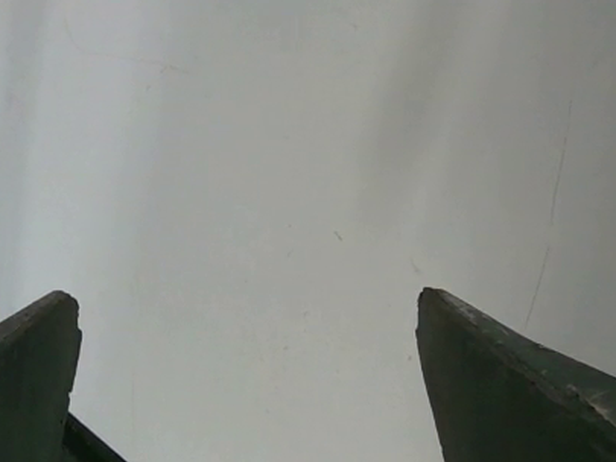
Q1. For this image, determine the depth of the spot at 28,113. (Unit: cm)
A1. Depth: 58.2 cm.

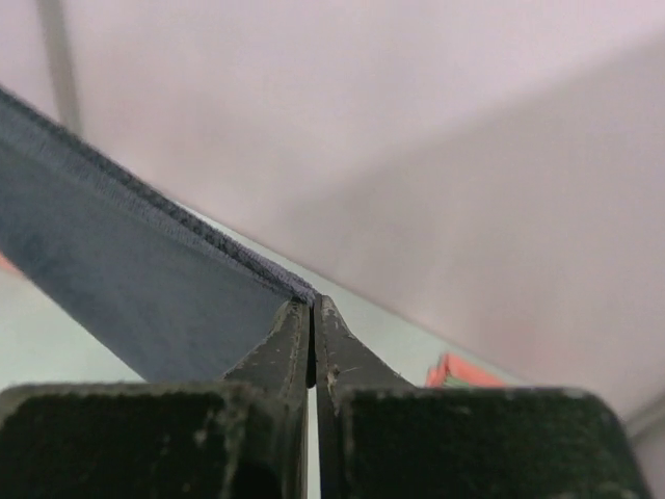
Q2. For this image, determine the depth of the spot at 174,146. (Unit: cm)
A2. Depth: 84.1 cm.

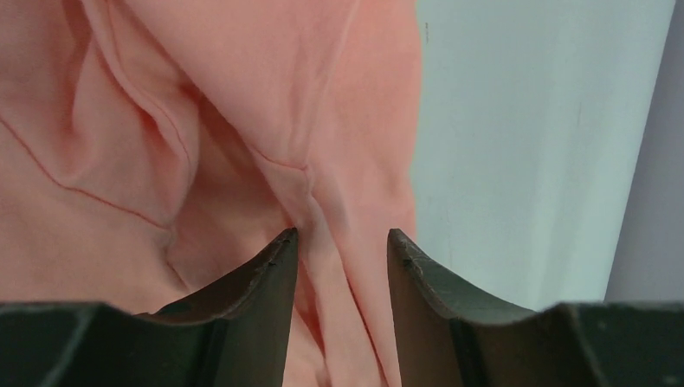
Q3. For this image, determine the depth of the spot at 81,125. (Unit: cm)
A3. Depth: 9.8 cm.

